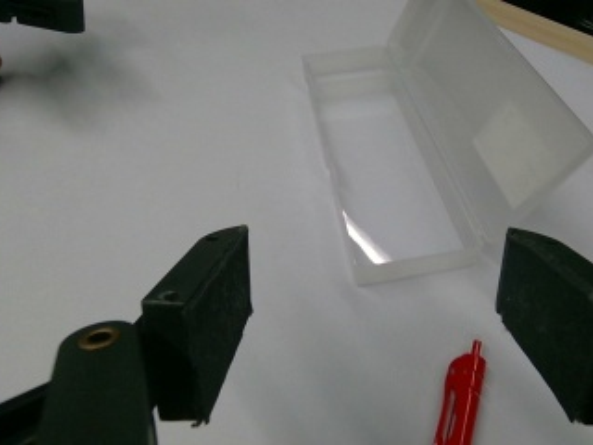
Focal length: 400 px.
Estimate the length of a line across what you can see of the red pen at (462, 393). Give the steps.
Actual size ≈ 1.4 cm
Edges: (445, 390), (478, 396)
Size in the image = √((478 - 445)² + (396 - 390)²) = 34 px
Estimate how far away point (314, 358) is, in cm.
19.8
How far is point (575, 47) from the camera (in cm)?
36.7
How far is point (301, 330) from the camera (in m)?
0.206
